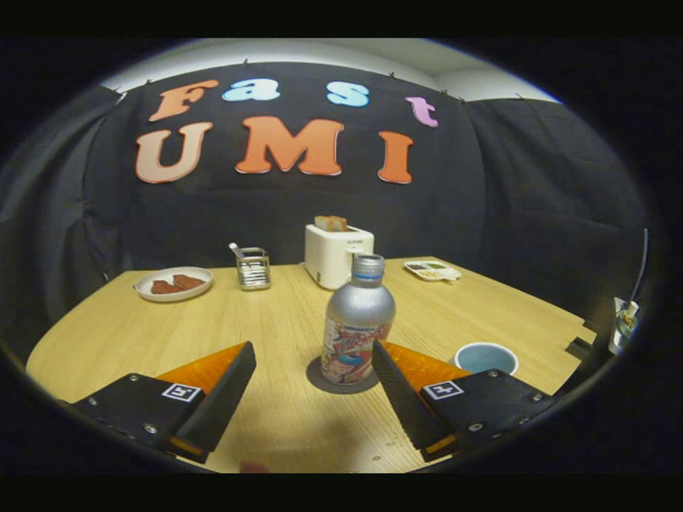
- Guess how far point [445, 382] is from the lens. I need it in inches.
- 3.2 in
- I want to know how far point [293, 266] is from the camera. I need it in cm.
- 68.4 cm
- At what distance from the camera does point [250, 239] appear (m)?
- 0.677 m
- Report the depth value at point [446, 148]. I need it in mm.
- 759 mm
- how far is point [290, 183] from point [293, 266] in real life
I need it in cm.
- 28.9 cm
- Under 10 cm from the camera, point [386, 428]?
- no
